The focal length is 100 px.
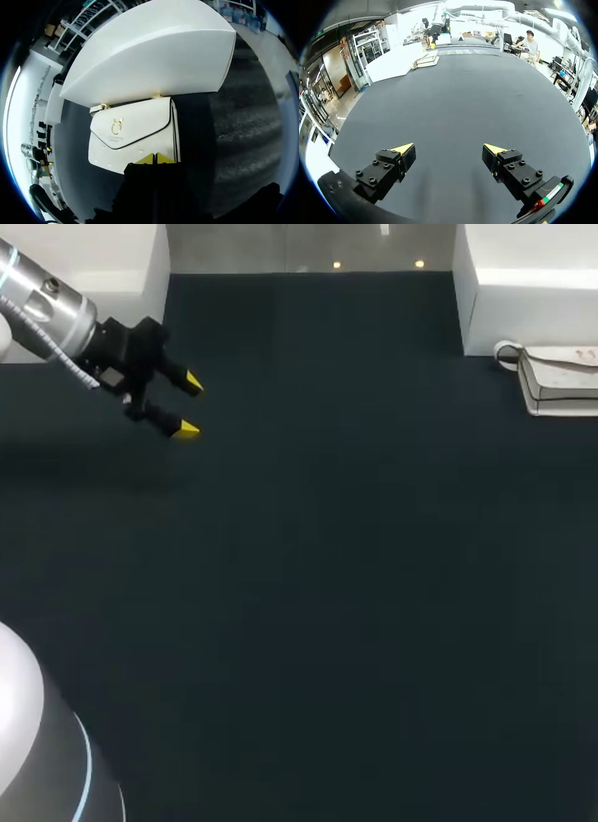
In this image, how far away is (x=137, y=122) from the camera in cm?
15.0

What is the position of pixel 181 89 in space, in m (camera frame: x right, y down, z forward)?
(0.052, -0.049, 0.180)

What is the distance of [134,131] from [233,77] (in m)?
0.233

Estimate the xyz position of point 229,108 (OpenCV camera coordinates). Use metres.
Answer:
(0.145, -0.013, 0.150)

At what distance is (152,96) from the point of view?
213 mm

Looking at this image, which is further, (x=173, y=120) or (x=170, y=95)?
(x=170, y=95)

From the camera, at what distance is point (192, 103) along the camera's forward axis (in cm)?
18.3

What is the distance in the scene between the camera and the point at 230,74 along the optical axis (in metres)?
0.159

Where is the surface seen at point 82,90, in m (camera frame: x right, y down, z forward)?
(-0.166, -0.057, 0.178)

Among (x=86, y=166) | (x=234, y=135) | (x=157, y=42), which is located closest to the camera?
(x=157, y=42)

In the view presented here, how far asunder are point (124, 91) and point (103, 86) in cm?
4.5

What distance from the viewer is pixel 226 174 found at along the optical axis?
0.407ft

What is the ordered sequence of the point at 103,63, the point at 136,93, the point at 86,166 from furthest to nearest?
the point at 86,166, the point at 136,93, the point at 103,63

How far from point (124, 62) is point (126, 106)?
0.082 meters

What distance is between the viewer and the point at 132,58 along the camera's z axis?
0.108 m

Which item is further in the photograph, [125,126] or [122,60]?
[125,126]

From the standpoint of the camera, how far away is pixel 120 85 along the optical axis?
17.3cm

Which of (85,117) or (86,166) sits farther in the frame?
(85,117)

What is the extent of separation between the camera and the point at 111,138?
0.158 m

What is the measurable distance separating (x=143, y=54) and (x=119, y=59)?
3.3cm

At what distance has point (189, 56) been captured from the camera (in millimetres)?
100

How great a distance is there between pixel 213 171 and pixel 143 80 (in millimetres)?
207

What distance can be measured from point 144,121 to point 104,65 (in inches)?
3.99
